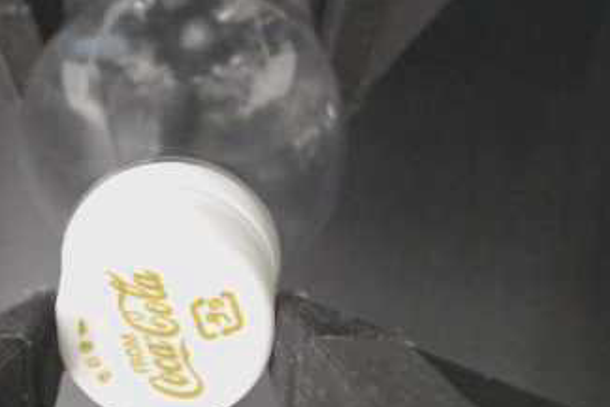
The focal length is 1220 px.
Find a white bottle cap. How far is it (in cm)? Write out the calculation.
Pixel: (170, 315)
Opposite edges: (60, 285), (274, 300)
Apparent size = sqrt((274 - 60)^2 + (300 - 285)^2) = 215 px
Real size: about 3.0 cm
Depth = focal length * real size / apparent size = 1220 * 3.0 / 215 = 17.0 cm
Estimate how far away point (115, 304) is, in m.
0.173
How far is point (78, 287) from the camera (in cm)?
17.3
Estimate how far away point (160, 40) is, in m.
0.228
